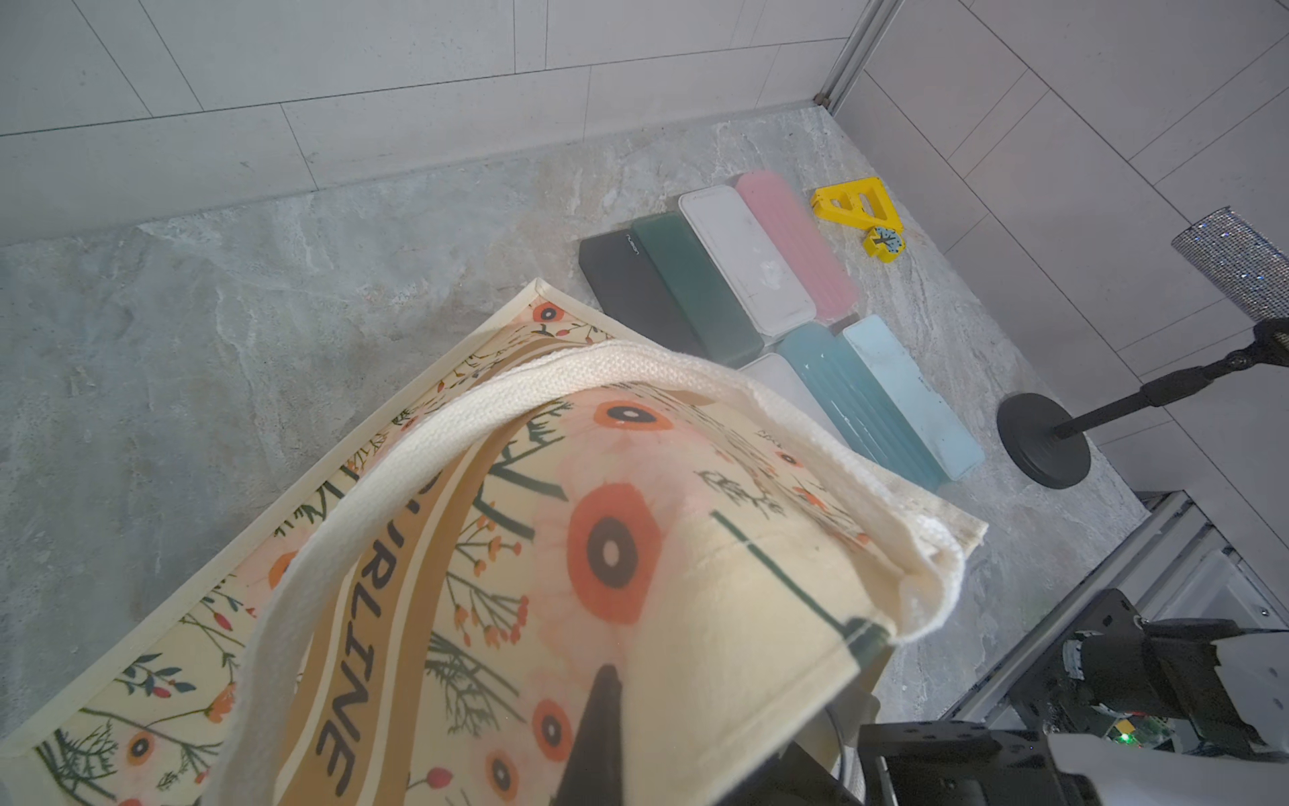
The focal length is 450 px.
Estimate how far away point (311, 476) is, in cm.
34.3
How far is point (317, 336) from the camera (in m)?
0.409
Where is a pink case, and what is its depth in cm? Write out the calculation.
Pixel: (785, 219)
Opposite edges: (755, 171), (845, 314)
Size in pixels = sqrt((845 - 755)^2 + (314 - 171)^2) = 169 px
Real size: about 22.0 cm
Depth = focal length * real size / size in pixels = 450 * 22.0 / 169 = 58.6 cm
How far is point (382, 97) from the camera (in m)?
0.450
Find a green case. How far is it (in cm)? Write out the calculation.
Pixel: (687, 270)
Opposite edges: (652, 215), (746, 363)
Size in pixels = sqrt((746 - 652)^2 + (363 - 215)^2) = 175 px
Real size: about 19.5 cm
Depth = focal length * real size / size in pixels = 450 * 19.5 / 175 = 50.1 cm
